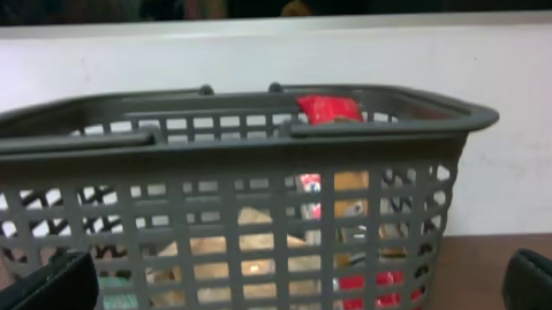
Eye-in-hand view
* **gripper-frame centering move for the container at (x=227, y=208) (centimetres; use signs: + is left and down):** (+5.4, +7.7)
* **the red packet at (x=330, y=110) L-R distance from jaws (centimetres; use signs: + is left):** -3.2
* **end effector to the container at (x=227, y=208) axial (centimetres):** 15.1
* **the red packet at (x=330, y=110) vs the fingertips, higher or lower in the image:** higher
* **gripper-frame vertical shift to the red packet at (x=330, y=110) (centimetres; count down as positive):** +8.3
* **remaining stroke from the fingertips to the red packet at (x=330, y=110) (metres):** 0.383
